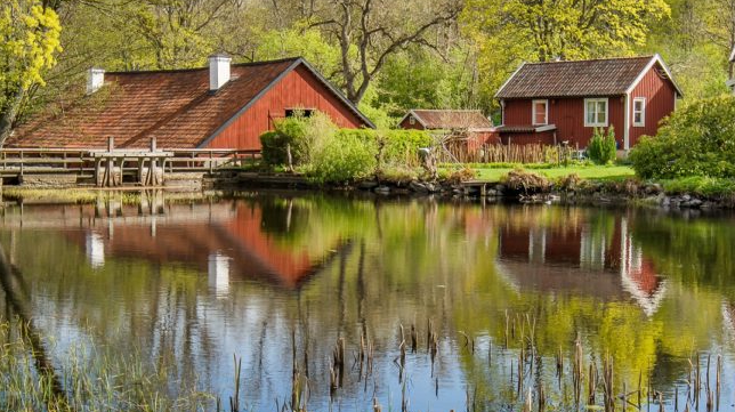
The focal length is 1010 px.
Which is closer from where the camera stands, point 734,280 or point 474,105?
point 734,280

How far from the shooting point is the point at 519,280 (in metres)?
14.7

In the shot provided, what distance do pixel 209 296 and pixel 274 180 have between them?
22600mm

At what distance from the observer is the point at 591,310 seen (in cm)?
1229

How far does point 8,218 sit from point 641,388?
18118mm

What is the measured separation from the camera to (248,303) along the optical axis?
12808mm

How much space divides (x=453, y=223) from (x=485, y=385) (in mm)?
14656

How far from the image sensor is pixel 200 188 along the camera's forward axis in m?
34.9

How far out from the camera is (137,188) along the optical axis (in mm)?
34392

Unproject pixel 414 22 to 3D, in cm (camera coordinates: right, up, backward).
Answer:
(228, 885, -4811)

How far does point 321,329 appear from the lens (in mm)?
11121

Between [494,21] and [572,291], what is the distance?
34.6 metres

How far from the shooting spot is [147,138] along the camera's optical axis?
1541 inches

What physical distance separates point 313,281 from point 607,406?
7.30 metres

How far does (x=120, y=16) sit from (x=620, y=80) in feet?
69.4

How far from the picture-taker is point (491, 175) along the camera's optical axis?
33350mm

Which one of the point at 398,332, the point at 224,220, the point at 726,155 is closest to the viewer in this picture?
the point at 398,332

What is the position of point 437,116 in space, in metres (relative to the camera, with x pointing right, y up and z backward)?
(3.04, 3.86, -43.39)

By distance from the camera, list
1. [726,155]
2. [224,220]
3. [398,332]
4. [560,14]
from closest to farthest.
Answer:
[398,332] → [224,220] → [726,155] → [560,14]

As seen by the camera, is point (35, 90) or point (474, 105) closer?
point (35, 90)

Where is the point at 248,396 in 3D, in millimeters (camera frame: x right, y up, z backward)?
(-997, -1590, -8457)

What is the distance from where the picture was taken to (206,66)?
45.2 meters

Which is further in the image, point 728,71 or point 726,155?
point 728,71
